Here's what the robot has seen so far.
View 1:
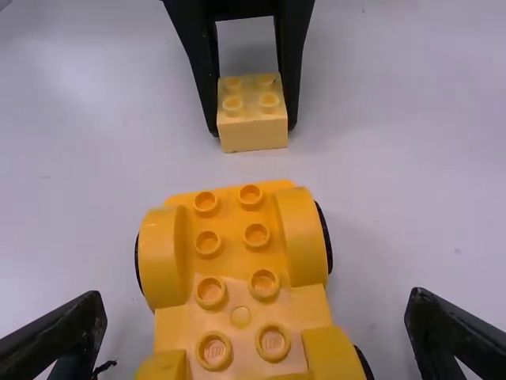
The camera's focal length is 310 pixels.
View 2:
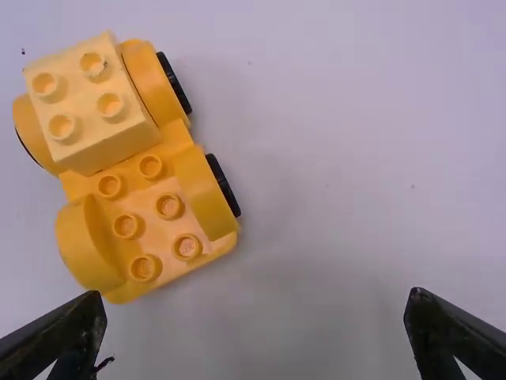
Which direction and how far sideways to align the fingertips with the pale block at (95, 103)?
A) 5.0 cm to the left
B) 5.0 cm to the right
A) 5.0 cm to the left
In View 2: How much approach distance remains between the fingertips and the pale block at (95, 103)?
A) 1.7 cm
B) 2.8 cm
B) 2.8 cm
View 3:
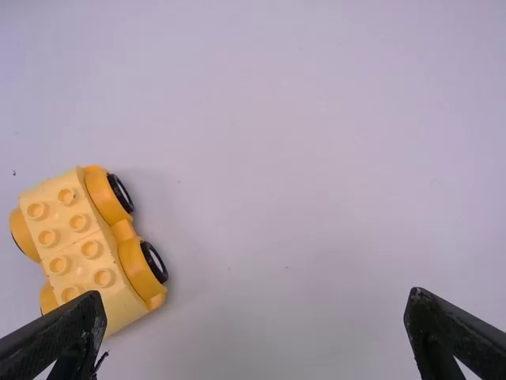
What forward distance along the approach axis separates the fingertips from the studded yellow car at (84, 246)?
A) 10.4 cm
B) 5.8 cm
B) 5.8 cm
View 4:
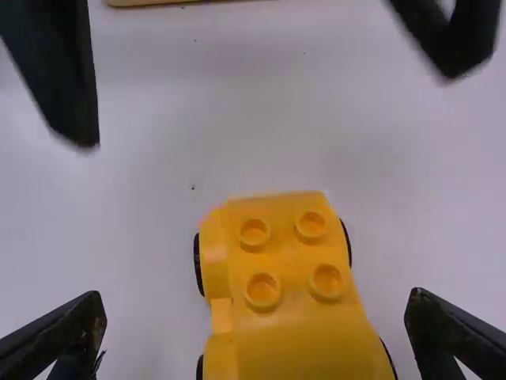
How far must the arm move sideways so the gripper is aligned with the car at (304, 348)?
1.1 cm to the right
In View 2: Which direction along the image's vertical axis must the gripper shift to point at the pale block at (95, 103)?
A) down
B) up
B) up
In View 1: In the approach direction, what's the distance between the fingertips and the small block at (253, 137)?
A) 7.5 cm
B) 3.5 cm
A) 7.5 cm
